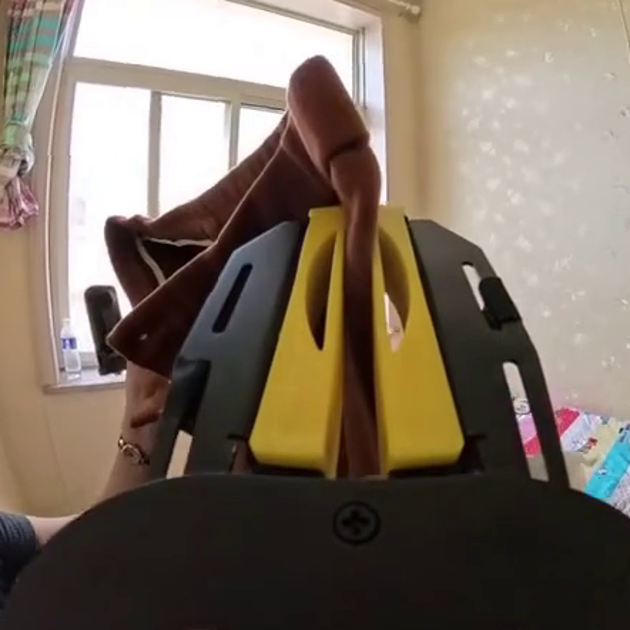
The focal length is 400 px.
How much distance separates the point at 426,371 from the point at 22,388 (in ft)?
6.64

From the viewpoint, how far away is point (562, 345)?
181.9 cm

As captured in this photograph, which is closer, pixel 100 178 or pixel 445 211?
pixel 100 178

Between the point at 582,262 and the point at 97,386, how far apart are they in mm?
2339

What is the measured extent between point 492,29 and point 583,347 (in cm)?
185.4

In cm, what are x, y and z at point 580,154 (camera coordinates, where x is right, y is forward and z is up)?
(129.1, 154.8, 71.2)

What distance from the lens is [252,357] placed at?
0.08m

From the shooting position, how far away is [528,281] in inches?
76.66

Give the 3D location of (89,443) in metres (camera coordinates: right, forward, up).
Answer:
(-1.061, 1.741, -0.657)

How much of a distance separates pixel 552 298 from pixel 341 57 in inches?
79.16

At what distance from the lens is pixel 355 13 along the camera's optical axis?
2.04 m

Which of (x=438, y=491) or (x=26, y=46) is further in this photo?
(x=26, y=46)

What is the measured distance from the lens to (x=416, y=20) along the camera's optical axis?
2199 millimetres

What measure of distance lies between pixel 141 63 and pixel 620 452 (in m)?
2.89

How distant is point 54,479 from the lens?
5.492ft

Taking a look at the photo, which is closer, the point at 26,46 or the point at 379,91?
the point at 26,46

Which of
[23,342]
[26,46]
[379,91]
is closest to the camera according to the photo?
[26,46]

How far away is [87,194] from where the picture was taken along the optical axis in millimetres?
1679

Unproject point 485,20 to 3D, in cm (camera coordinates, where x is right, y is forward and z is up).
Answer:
(101.6, 178.3, 169.8)

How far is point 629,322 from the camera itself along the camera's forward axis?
1.50 metres

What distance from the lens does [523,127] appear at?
5.816ft

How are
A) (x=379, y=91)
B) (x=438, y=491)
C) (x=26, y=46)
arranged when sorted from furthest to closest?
(x=379, y=91)
(x=26, y=46)
(x=438, y=491)

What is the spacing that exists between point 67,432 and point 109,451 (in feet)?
0.70
